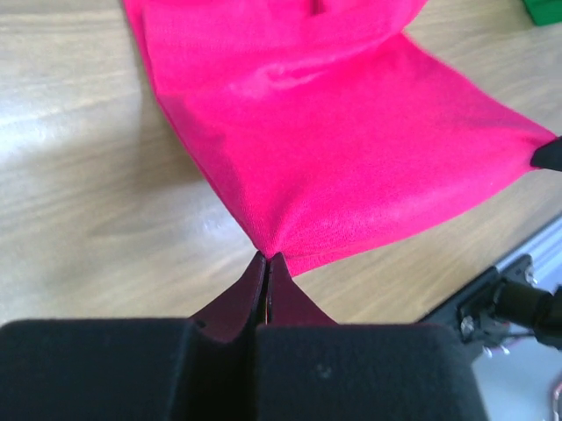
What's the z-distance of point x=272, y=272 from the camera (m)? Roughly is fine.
It's 0.11 metres away.
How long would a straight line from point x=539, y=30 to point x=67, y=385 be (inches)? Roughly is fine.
Somewhere around 26 inches.
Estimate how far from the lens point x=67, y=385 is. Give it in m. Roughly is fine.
Looks like 0.03 metres.
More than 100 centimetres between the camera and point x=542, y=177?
no
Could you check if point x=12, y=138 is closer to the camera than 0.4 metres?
yes
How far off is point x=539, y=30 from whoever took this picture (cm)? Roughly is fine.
I'd estimate 49 centimetres.
